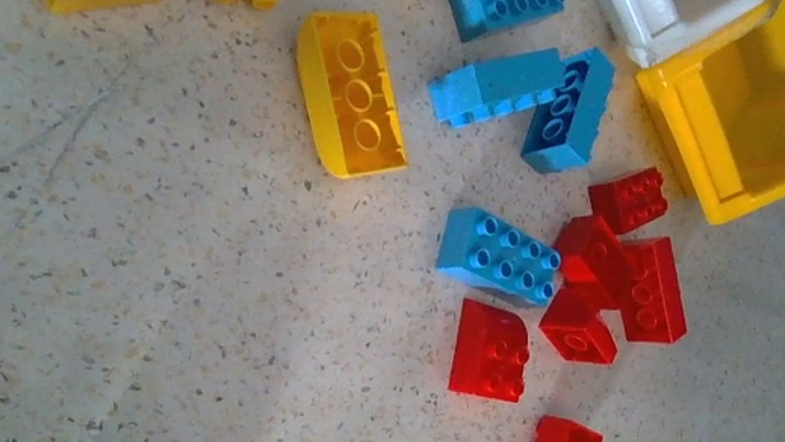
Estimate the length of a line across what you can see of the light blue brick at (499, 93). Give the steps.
Real size ≈ 2.6 cm
Opposite edges: (490, 59), (505, 114)
Size in pixels = sqrt((505 - 490)^2 + (114 - 59)^2) = 57 px
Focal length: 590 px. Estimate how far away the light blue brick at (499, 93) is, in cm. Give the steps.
Depth = focal length * real size / size in pixels = 590 * 2.6 / 57 = 26.9 cm
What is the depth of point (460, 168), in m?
0.298
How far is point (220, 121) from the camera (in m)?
0.226
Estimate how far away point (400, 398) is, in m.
0.277
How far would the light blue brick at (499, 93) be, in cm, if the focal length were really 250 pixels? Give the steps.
Depth = focal length * real size / size in pixels = 250 * 2.6 / 57 = 11.4 cm
